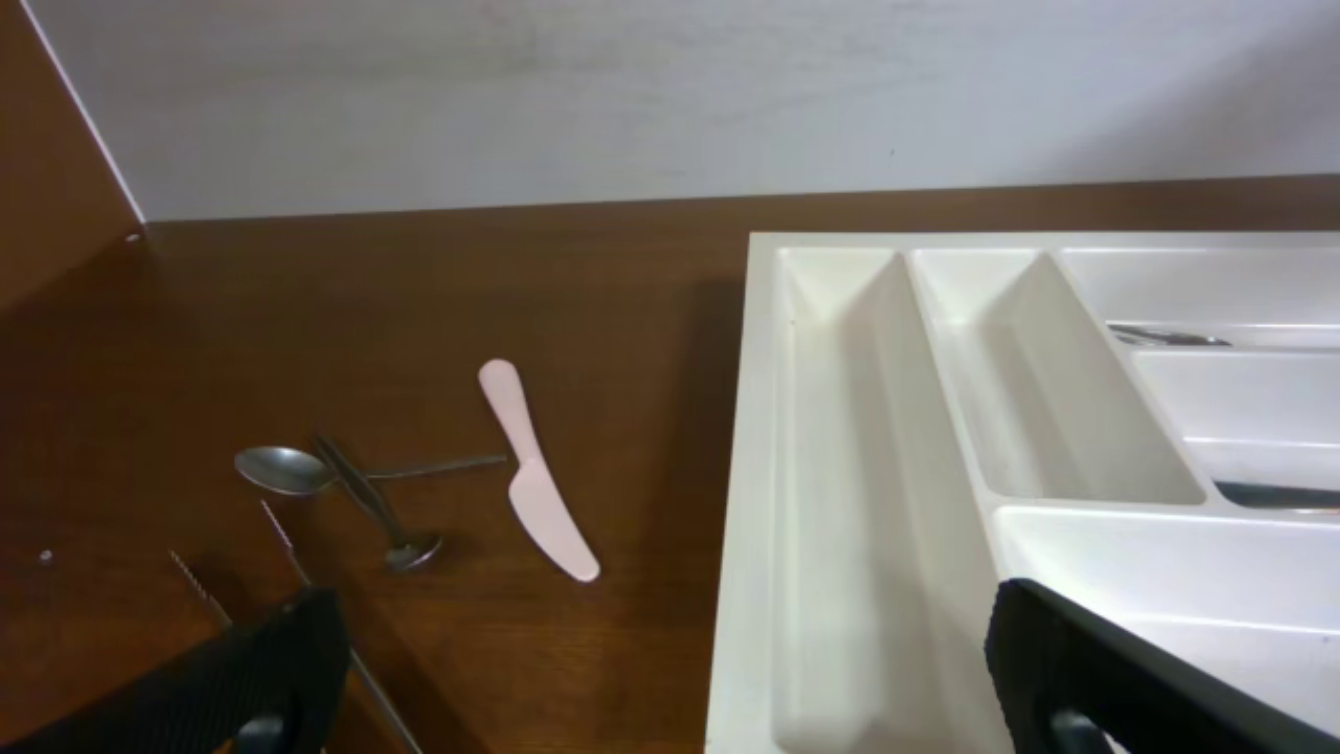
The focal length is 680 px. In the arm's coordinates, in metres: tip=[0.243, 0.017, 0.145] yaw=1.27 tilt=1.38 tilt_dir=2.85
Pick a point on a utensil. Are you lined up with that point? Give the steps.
Utensil: pixel (411, 551)
Going straight down, the gripper lands: below the picture
Offset right in the picture ~ -0.125 m
Offset up in the picture ~ 0.140 m
Picture right, in the arm's axes = (cos(yaw), sin(yaw)) = (cos(1.27), sin(1.27)) = (0.296, 0.955)
Picture up, in the arm's axes = (-sin(yaw), cos(yaw)) = (-0.955, 0.296)
Move = offset right * picture right + offset up * picture up = -0.125 * (0.296, 0.955) + 0.140 * (-0.955, 0.296) = (-0.171, -0.078) m
Goal = tip + move = (0.243, 0.017) + (-0.171, -0.078) = (0.072, -0.061) m
Length of the move = sqrt((-0.171)**2 + (-0.078)**2) = 0.188 m
Lined up (within 0.02 m)? 0.188 >= 0.02, so no
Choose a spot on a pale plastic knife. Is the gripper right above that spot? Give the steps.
Pale plastic knife: pixel (537, 503)
Going straight down, the gripper lands: below the picture
Offset right in the picture ~ -0.073 m
Offset up in the picture ~ 0.167 m
Picture right, in the arm's axes = (cos(yaw), sin(yaw)) = (cos(1.27), sin(1.27)) = (0.296, 0.955)
Picture up, in the arm's axes = (-sin(yaw), cos(yaw)) = (-0.955, 0.296)
Move = offset right * picture right + offset up * picture up = -0.073 * (0.296, 0.955) + 0.167 * (-0.955, 0.296) = (-0.181, -0.020) m
Goal = tip + move = (0.243, 0.017) + (-0.181, -0.020) = (0.062, -0.003) m
Length of the move = sqrt((-0.181)**2 + (-0.020)**2) = 0.182 m
Lined up (within 0.02 m)? 0.182 >= 0.02, so no
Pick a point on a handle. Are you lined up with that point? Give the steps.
Handle: pixel (499, 380)
Going straight down, the gripper lands: below the picture
Offset right in the picture ~ -0.111 m
Offset up in the picture ~ 0.266 m
Picture right, in the arm's axes = (cos(yaw), sin(yaw)) = (cos(1.27), sin(1.27)) = (0.296, 0.955)
Picture up, in the arm's axes = (-sin(yaw), cos(yaw)) = (-0.955, 0.296)
Move = offset right * picture right + offset up * picture up = -0.111 * (0.296, 0.955) + 0.266 * (-0.955, 0.296) = (-0.287, -0.027) m
Goal = tip + move = (0.243, 0.017) + (-0.287, -0.027) = (-0.044, -0.010) m
Length of the move = sqrt((-0.287)**2 + (-0.027)**2) = 0.288 m
Lined up (within 0.02 m)? 0.288 >= 0.02, so no
